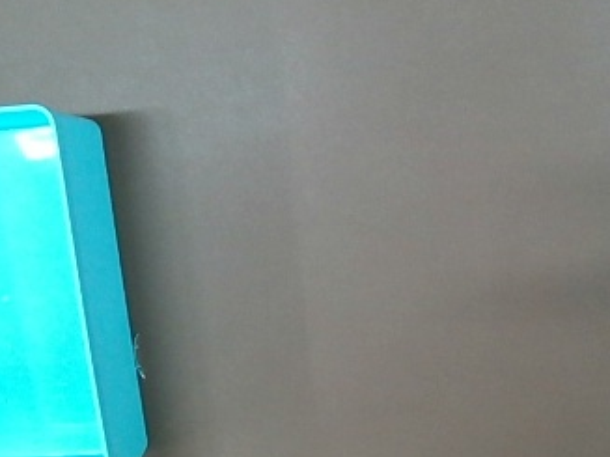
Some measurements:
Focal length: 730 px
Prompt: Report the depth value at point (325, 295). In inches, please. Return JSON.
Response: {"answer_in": 24.9}

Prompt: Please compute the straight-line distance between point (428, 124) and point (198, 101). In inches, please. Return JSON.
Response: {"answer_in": 7.6}

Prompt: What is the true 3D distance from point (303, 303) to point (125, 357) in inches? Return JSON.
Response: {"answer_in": 6.4}

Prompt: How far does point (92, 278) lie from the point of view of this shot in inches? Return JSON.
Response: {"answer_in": 23.6}

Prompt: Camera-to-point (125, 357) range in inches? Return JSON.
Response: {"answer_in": 25.6}

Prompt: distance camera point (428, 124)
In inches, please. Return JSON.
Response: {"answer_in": 23.6}

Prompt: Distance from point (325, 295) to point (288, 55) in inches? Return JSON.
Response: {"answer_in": 8.1}

